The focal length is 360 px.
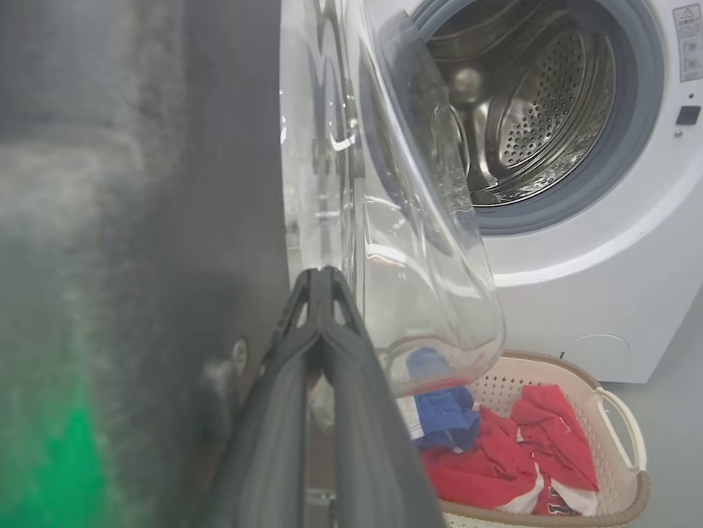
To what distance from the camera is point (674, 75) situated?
1.338 feet

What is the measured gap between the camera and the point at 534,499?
1.465 feet

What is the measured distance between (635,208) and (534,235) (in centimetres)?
13.2

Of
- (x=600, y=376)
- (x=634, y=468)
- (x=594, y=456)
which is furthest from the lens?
(x=600, y=376)

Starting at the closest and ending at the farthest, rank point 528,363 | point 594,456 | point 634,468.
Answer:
point 634,468 → point 594,456 → point 528,363

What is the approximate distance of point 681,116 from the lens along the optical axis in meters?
0.43

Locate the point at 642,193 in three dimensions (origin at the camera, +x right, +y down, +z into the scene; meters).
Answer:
(0.390, -0.094, 0.484)

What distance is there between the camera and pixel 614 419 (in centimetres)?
46.3

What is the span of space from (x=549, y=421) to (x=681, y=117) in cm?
43.1

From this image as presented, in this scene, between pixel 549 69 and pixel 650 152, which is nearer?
pixel 650 152

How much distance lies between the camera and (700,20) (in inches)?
14.71

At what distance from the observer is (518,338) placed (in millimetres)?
621

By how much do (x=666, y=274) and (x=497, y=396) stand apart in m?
0.31

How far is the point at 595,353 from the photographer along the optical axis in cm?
62.2

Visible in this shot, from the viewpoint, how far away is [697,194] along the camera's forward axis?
0.46 m

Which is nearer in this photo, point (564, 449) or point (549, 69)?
point (564, 449)

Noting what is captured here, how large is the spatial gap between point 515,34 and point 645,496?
76.9 cm

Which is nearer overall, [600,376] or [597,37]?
[597,37]

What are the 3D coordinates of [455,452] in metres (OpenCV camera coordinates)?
(0.144, 0.264, 0.512)

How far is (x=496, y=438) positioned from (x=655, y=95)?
1.556 feet

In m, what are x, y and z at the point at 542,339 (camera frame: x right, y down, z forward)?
(0.319, 0.128, 0.618)

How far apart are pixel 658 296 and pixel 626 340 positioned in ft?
0.31

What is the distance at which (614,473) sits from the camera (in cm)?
43.7
